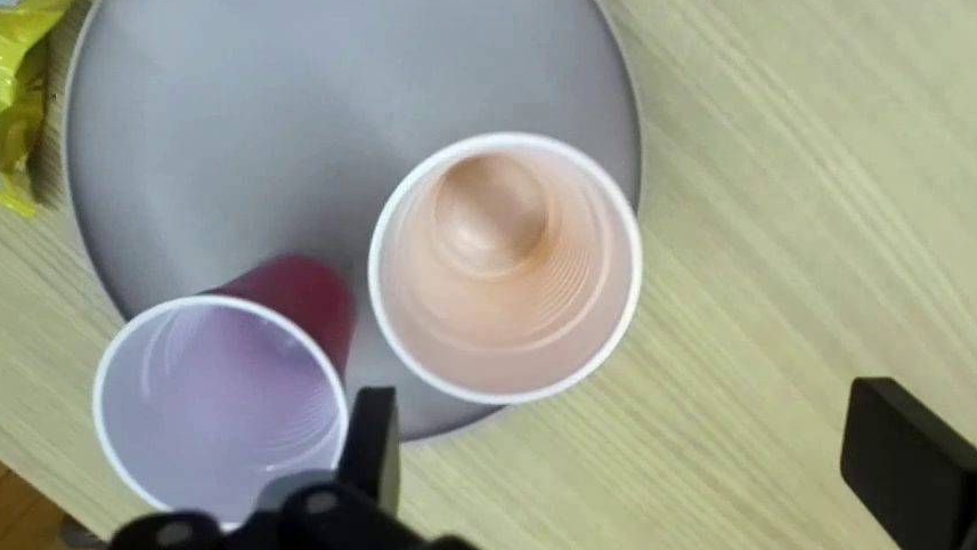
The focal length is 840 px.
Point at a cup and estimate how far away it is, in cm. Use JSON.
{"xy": [506, 241], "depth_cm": 39.6}
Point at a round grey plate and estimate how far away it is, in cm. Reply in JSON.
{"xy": [303, 49], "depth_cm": 37.6}
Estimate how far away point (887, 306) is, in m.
0.409
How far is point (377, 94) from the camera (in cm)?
38.1
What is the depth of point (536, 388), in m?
0.291
